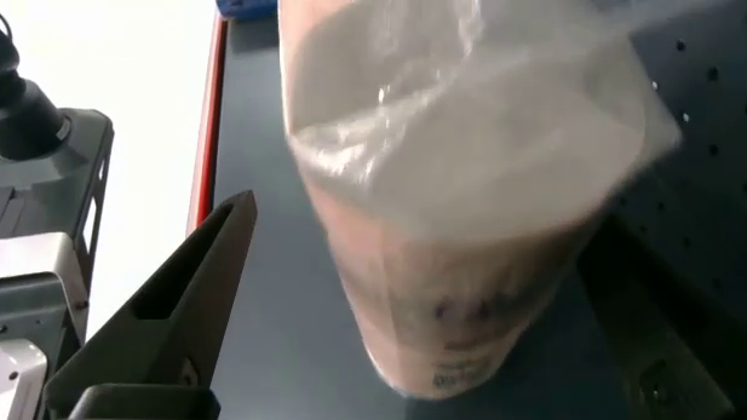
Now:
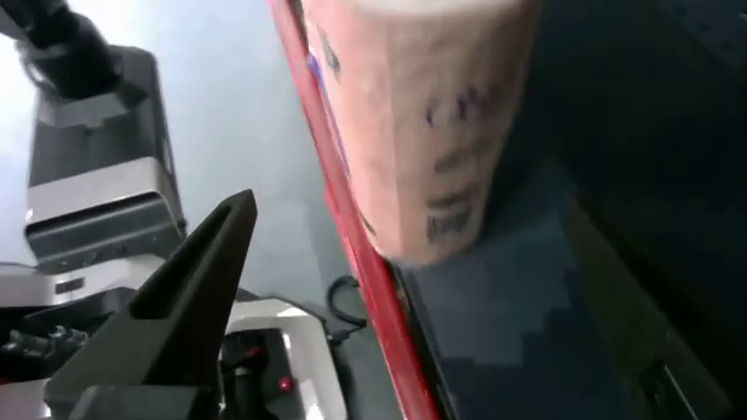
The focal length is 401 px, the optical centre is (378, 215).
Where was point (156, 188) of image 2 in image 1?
[56, 267]
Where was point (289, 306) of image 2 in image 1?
hidden
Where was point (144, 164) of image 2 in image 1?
[53, 239]
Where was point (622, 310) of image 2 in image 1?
on the gripper
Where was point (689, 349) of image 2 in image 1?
on the gripper
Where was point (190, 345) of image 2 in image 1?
on the gripper
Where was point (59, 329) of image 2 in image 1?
out of view
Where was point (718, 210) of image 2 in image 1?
out of view
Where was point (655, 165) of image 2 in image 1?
[528, 384]
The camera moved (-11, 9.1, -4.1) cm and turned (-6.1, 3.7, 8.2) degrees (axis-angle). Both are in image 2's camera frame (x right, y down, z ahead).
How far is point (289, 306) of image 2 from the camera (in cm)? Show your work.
Same point in image 1: hidden, so can't triangulate
Depth by eye ≈ 102.6 cm
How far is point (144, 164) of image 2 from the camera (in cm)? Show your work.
Same point in image 1: (53, 239)
Lens distortion: small
Without the rotation = (53, 239) rotated by (6.1, -3.7, -8.2) degrees = (14, 247)
Parallax in x = 14 - 144 = -130 px
Pixels from centre = 14 - 378 = -364 px
Depth = (focal length × move right - pixels from centre × move ahead) / parallax = (401 × (-11) - (-364) × (-4.1)) / (-130) = (-4411 - 1492.4) / (-130) = -5903.4 / (-130) = 45.4 cm
